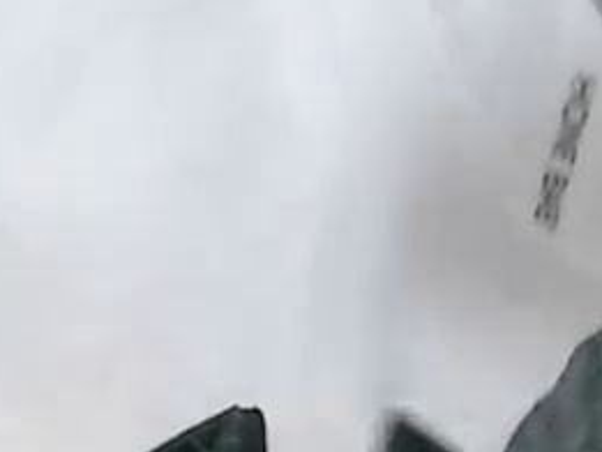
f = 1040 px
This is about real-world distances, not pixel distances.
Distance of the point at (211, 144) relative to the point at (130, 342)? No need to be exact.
4 cm
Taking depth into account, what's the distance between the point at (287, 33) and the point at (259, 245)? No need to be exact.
4 cm
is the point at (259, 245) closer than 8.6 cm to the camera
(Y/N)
N
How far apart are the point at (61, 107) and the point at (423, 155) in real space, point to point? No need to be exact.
6 cm
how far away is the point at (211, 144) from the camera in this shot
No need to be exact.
18 cm
